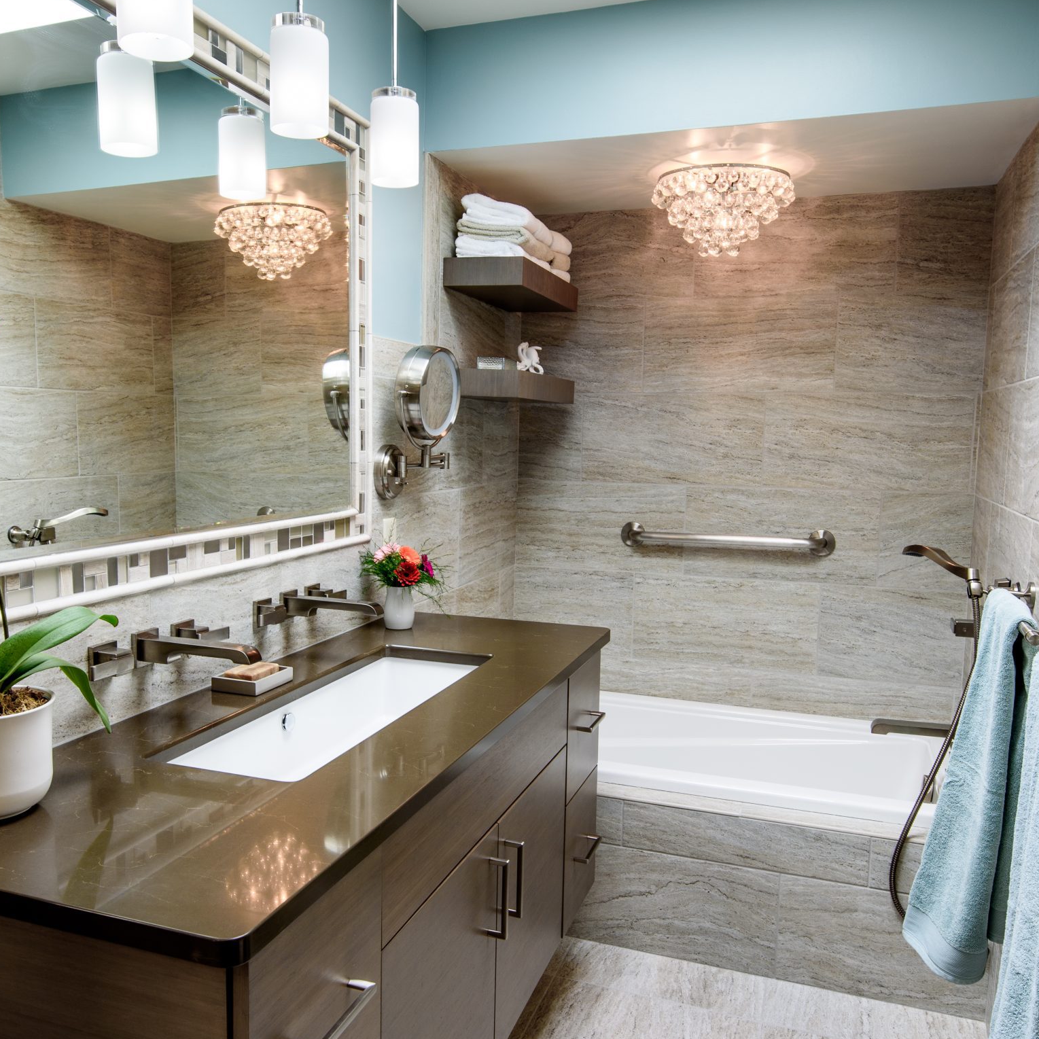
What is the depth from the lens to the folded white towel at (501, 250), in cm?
281.8
